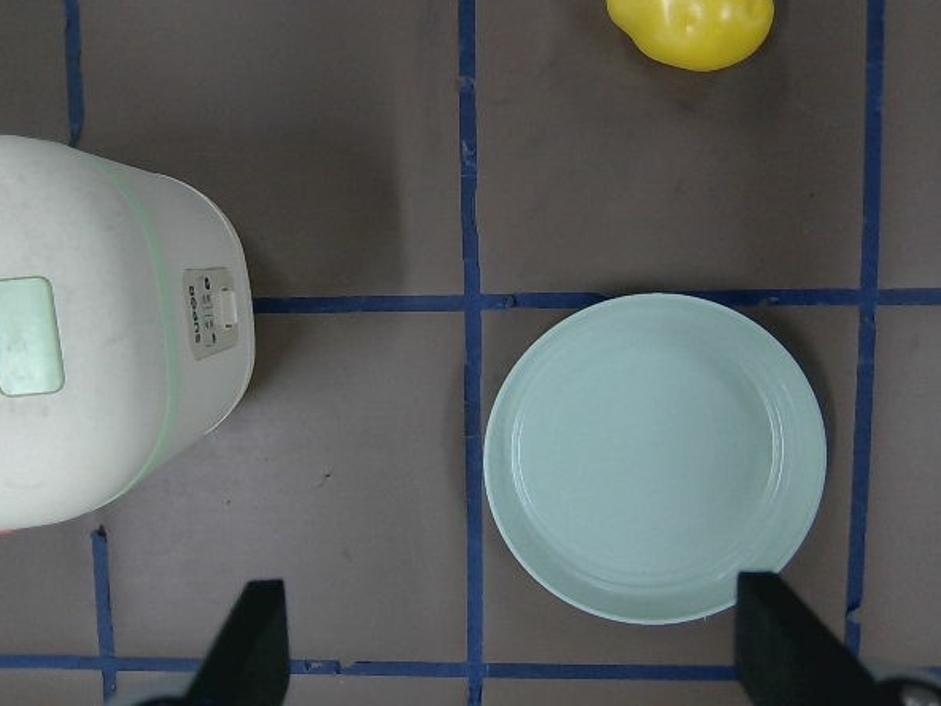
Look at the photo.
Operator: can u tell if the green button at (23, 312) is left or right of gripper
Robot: Easy: left.
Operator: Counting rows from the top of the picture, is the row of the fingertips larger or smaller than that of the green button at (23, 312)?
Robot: The row number is larger for the fingertips.
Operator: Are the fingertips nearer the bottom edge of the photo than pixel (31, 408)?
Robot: Yes.
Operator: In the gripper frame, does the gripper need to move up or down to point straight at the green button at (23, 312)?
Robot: The gripper should go up.
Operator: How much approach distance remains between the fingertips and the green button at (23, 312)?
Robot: 12.7 cm from the fingertips.
